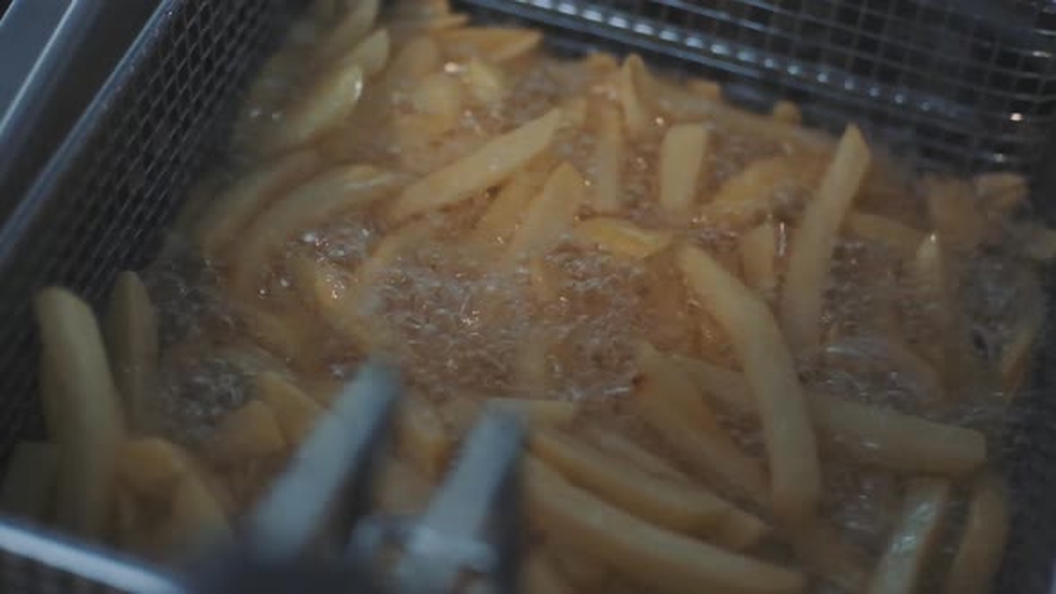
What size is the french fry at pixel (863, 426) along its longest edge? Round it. Roughly 0.08 m.
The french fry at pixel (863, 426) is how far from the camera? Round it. It's about 0.56 m away.
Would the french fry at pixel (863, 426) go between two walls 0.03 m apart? Yes.
